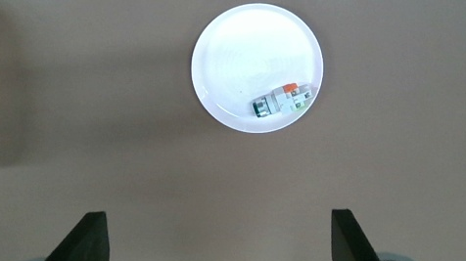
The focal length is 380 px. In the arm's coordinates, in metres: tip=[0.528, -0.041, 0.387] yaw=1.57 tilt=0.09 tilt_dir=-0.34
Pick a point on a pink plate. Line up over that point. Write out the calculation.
Pink plate: pixel (243, 64)
Going straight down, the gripper lands at: (242, 67)
Error right in the picture ~ 0.000 m
Error up in the picture ~ 0.005 m
Picture right, in the arm's axes = (cos(yaw), sin(yaw)) = (cos(1.57), sin(1.57)) = (0.001, 1.000)
Picture up, in the arm's axes = (-sin(yaw), cos(yaw)) = (-1.000, 0.001)
Move = error right * picture right + error up * picture up = 0.000 * (0.001, 1.000) + 0.005 * (-1.000, 0.001) = (-0.005, 0.000) m
New position = tip + move = (0.528, -0.041) + (-0.005, 0.000) = (0.523, -0.041) m
Length of the move = sqrt((-0.005)**2 + 0.000**2) = 0.005 m
Lined up before the move (within 0.02 m)? 0.005 < 0.02, so yes
